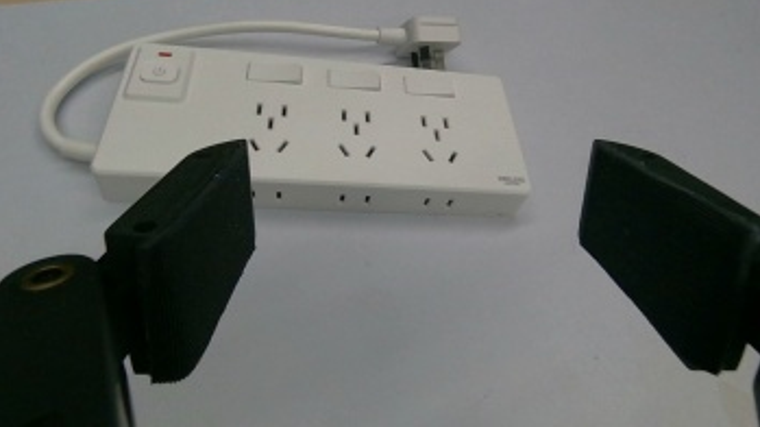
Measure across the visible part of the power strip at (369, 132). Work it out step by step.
Physical size ≈ 20.8 cm
Opposite edges: (107, 120), (516, 140)
Apparent size = √((516 - 107)² + (140 - 120)²) = 409 px
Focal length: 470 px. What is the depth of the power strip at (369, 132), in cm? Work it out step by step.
Depth = focal length × physical size / apparent size = 470 × 20.8 / 409 = 23.9 cm
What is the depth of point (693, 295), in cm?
7.8
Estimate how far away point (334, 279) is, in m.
0.222
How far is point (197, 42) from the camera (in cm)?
29.1
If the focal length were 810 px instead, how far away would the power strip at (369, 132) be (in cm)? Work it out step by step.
Depth = focal length × physical size / apparent size = 810 × 20.8 / 409 = 41.2 cm
